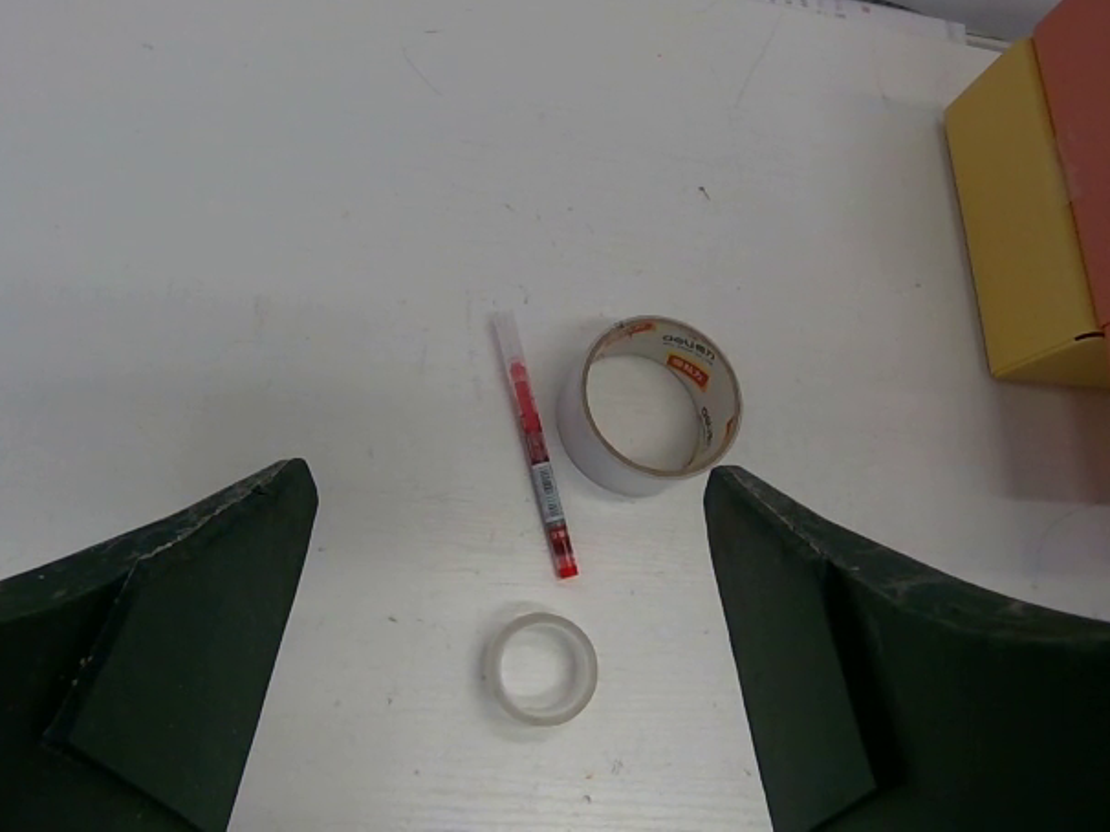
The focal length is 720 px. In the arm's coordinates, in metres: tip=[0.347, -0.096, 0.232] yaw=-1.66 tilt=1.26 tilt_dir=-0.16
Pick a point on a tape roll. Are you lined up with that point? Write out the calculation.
Tape roll: at (674, 345)
Going straight down, the gripper lands at: (424, 591)
Error right in the picture ≈ 0.121 m
Error up in the picture ≈ 0.125 m
Picture right, in the arm's axes = (cos(yaw), sin(yaw)) = (cos(-1.66), sin(-1.66)) = (-0.089, -0.996)
Picture up, in the arm's axes = (-sin(yaw), cos(yaw)) = (0.996, -0.089)
Move = error right × picture right + error up × picture up = 0.121 × (-0.089, -0.996) + 0.125 × (0.996, -0.089) = (0.114, -0.132) m
Target = tip + move = (0.347, -0.096) + (0.114, -0.132) = (0.461, -0.228) m
Distance to move = √(0.114² + (-0.132)²) = 0.174 m
Lined up (within 0.02 m)? 0.174 ≥ 0.02, so no
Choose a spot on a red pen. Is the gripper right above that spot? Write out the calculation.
Red pen: at (506, 328)
Going straight down, the gripper lands at: (424, 591)
Error right in the picture ≈ 0.036 m
Error up in the picture ≈ 0.139 m
Picture right, in the arm's axes = (cos(yaw), sin(yaw)) = (cos(-1.66), sin(-1.66)) = (-0.089, -0.996)
Picture up, in the arm's axes = (-sin(yaw), cos(yaw)) = (0.996, -0.089)
Move = error right × picture right + error up × picture up = 0.036 × (-0.089, -0.996) + 0.139 × (0.996, -0.089) = (0.135, -0.048) m
Target = tip + move = (0.347, -0.096) + (0.135, -0.048) = (0.482, -0.144) m
Distance to move = √(0.135² + (-0.048)²) = 0.143 m
Lined up (within 0.02 m)? 0.143 ≥ 0.02, so no
